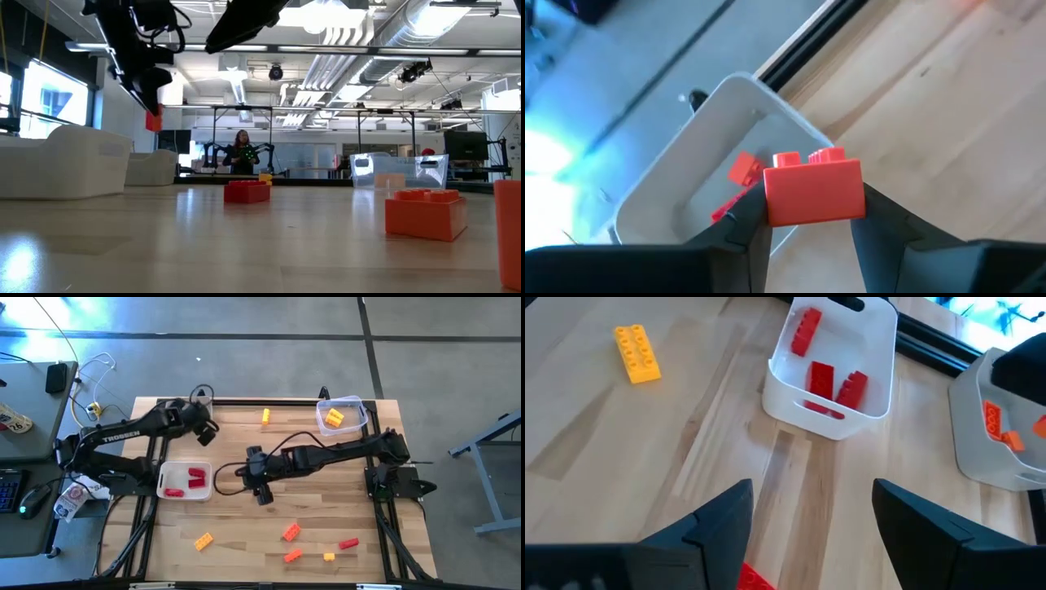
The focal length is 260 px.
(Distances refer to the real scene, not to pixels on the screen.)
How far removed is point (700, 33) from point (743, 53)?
1.291 ft

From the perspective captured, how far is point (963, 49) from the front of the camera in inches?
9.96

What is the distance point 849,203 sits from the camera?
0.280 ft

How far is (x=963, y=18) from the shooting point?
0.26 m

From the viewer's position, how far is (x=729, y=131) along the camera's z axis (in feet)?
0.96

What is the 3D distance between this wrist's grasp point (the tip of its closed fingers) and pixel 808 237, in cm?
16.8

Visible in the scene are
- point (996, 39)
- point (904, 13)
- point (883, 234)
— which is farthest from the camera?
point (904, 13)

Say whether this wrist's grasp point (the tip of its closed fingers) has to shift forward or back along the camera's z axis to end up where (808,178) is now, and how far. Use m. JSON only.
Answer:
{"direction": "back", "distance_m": 0.023}

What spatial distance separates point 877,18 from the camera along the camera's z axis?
0.29m

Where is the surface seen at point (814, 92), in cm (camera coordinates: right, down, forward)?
(3.1, -6.4, 29.9)

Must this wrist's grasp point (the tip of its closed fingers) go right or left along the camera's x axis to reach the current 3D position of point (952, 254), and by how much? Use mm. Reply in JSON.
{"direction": "right", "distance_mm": 20}

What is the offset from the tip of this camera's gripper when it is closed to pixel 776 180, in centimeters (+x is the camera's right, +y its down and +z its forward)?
(-1.4, -0.9, -2.3)

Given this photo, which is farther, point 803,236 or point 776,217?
point 803,236

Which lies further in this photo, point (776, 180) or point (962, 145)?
point (962, 145)

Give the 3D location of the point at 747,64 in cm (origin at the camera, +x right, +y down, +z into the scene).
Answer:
(-22.5, -46.6, 145.6)

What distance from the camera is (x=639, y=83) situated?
173.5 cm

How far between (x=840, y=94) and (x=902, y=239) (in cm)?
24.1

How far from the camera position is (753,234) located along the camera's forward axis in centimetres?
6.5

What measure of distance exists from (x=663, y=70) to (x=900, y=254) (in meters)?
1.89

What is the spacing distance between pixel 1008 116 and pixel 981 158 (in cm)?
4.3

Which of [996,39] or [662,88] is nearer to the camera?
[996,39]

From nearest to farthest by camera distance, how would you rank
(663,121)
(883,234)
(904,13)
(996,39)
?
(883,234) < (996,39) < (904,13) < (663,121)

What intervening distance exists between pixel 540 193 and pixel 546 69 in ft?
3.65

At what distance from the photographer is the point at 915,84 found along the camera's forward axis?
0.857 feet

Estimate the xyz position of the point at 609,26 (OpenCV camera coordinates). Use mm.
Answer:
(-1382, -955, 2031)

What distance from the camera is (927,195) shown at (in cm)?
23.4

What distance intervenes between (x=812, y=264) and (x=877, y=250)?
0.20 meters
